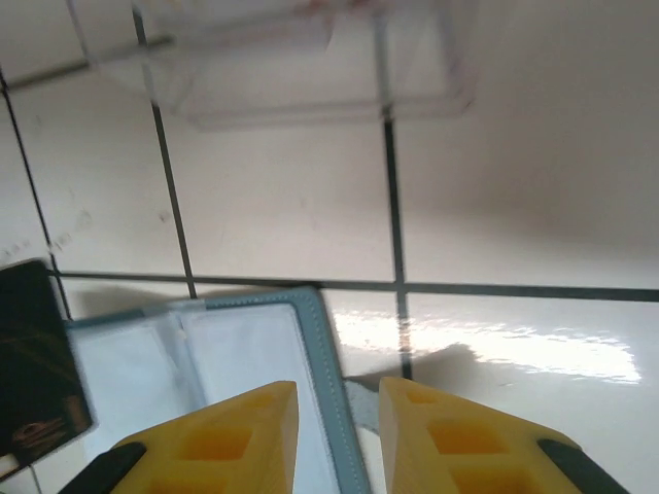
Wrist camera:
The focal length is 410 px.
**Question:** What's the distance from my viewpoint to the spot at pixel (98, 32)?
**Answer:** 172 millimetres

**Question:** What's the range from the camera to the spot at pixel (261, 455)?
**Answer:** 60 millimetres

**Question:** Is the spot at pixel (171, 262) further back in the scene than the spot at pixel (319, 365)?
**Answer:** yes

